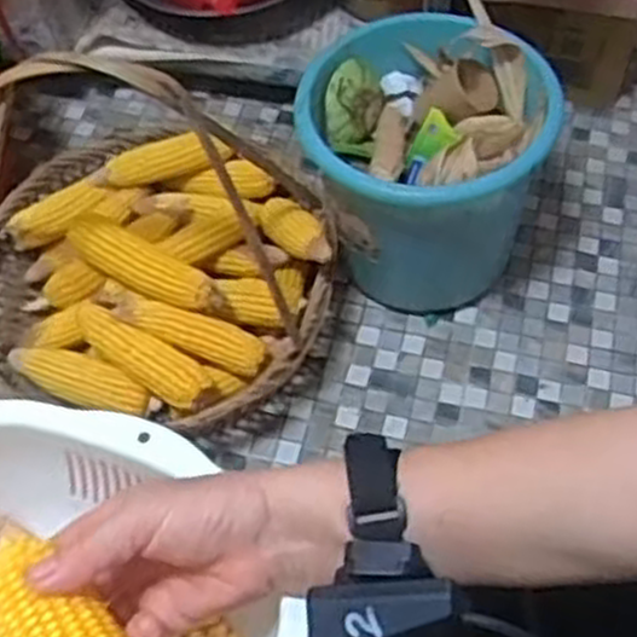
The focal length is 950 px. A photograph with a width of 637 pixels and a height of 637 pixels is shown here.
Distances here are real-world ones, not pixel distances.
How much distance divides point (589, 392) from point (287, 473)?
0.75 meters

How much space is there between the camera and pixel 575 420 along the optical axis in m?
0.45

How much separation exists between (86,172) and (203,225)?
19.6cm

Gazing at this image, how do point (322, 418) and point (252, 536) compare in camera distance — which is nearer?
point (252, 536)

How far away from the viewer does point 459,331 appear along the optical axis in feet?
3.92

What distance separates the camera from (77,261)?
1184 millimetres

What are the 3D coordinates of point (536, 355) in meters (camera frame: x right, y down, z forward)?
(0.269, 0.044, 1.171)

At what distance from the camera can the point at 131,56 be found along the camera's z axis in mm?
1328

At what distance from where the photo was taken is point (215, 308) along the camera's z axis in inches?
42.49

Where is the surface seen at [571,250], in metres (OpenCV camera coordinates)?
(0.333, -0.091, 1.235)

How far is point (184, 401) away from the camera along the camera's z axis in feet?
3.57

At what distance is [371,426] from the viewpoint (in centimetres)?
112.9

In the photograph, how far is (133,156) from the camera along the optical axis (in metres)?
1.21

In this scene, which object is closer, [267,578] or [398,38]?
[267,578]

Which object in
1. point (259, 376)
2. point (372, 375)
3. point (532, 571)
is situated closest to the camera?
point (532, 571)

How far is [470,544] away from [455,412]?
69.8 centimetres

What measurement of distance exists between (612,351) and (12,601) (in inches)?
34.26

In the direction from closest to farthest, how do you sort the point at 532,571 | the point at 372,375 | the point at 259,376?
the point at 532,571 < the point at 259,376 < the point at 372,375

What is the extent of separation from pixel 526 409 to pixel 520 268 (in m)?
0.19

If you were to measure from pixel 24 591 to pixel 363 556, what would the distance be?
15.5cm

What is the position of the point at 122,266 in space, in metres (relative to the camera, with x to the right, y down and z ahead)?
(-0.223, -0.062, 1.103)

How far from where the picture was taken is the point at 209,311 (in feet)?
3.54

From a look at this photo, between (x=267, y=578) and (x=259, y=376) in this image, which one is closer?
(x=267, y=578)
